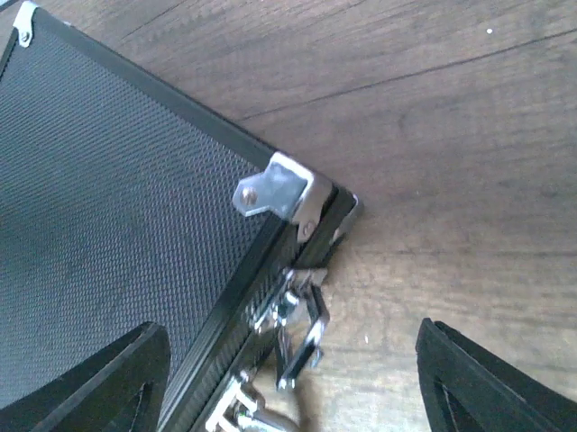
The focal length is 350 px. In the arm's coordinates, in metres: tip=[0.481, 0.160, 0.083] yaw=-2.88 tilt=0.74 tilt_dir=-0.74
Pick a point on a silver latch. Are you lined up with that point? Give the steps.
Silver latch: at (287, 189)
Spot straight below the gripper: (297, 340)
Offset right in the image: about -0.003 m
Offset up in the image: about 0.043 m
Image right, in the arm's axes = (cos(yaw), sin(yaw)) = (cos(-2.88), sin(-2.88)) = (-0.966, -0.259)
Image up, in the arm's axes = (-sin(yaw), cos(yaw)) = (0.259, -0.966)
Move = offset right * image right + offset up * image up = -0.003 * (-0.966, -0.259) + 0.043 * (0.259, -0.966) = (0.014, -0.041) m
Goal = tip + move = (0.481, 0.160) + (0.014, -0.041) = (0.495, 0.119) m
Distance to move = sqrt(0.014^2 + (-0.041)^2) = 0.043 m
Lined up (within 0.02 m)? 0.043 >= 0.02, so no
